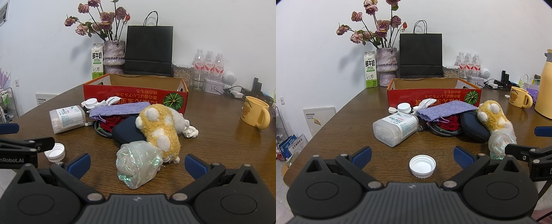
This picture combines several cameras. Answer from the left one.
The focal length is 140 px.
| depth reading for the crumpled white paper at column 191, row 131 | 0.30 meters |
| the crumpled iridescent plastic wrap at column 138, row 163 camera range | 0.17 meters |
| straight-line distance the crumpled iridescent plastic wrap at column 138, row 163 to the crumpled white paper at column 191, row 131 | 0.18 meters |
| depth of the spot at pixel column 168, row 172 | 0.21 meters |
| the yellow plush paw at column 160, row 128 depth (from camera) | 0.23 meters |
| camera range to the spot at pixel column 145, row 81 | 0.63 meters |
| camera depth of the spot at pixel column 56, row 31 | 0.89 meters |
